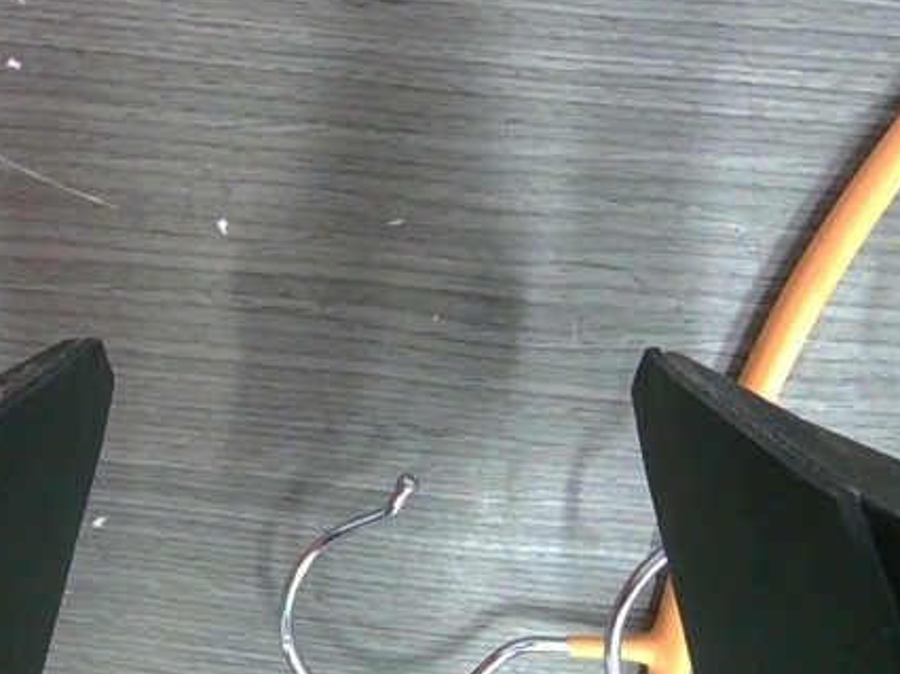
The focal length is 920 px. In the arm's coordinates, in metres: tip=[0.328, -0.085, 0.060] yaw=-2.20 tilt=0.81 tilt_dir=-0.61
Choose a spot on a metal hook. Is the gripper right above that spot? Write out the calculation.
Metal hook: pixel (546, 645)
Where the gripper would land: (372, 330)
Gap right in the picture ≈ 0.037 m
Gap up in the picture ≈ -0.067 m
Picture right, in the arm's axes = (cos(yaw), sin(yaw)) = (cos(-2.20), sin(-2.20)) = (-0.589, -0.808)
Picture up, in the arm's axes = (-sin(yaw), cos(yaw)) = (0.808, -0.589)
Move = gap right × picture right + gap up × picture up = 0.037 × (-0.589, -0.808) + (-0.067) × (0.808, -0.589) = (-0.076, 0.010) m
New position = tip + move = (0.328, -0.085) + (-0.076, 0.010) = (0.252, -0.075) m
Length of the move = √((-0.076)² + 0.010²) = 0.077 m
Lined up (within 0.02 m)? 0.077 ≥ 0.02, so no
